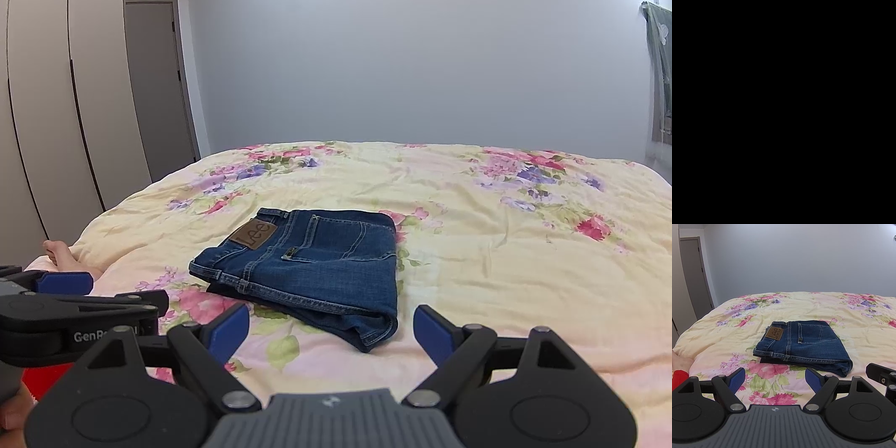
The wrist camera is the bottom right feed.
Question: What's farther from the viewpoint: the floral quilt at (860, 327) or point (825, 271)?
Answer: Point (825, 271)

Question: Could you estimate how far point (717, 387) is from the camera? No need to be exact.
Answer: 7 centimetres

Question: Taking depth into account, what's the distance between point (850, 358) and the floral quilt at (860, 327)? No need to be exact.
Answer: 22 centimetres

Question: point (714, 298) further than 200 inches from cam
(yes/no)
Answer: No

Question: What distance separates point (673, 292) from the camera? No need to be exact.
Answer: 118 centimetres

